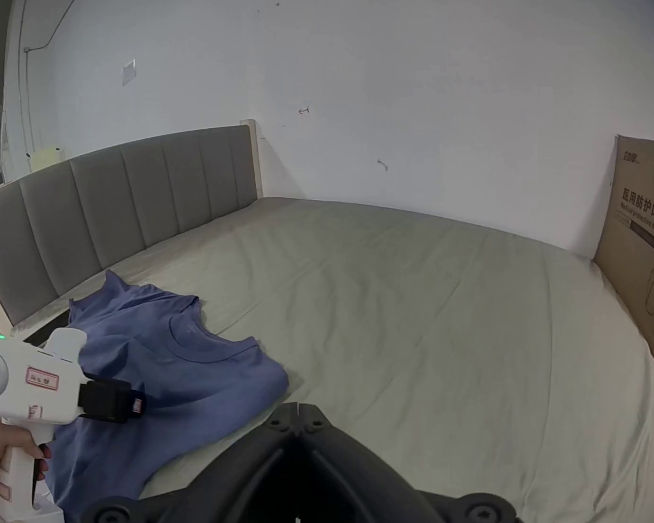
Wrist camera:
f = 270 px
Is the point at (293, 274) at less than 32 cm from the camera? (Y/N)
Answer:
N
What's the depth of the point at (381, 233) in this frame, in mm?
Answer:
779 mm
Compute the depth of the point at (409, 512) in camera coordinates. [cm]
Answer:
4.1 cm
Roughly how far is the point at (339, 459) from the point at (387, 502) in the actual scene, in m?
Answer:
0.022 m
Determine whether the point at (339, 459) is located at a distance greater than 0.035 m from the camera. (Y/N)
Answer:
Y
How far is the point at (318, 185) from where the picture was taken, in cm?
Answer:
116.2 cm
